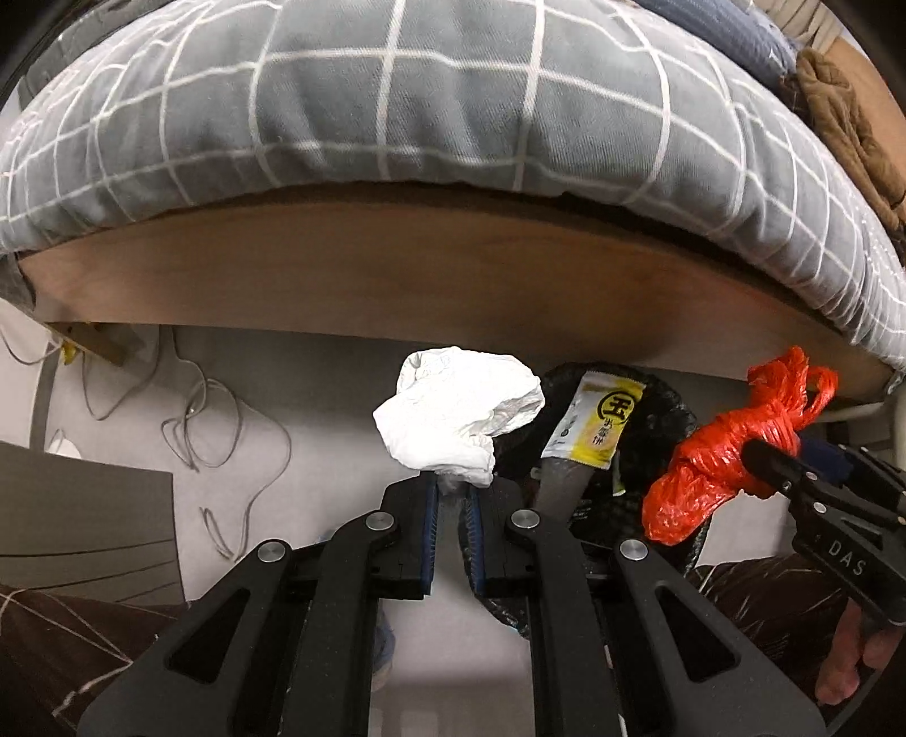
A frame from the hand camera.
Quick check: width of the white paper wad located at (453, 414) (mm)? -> About 36mm
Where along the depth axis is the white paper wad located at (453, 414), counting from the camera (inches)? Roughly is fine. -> About 4in
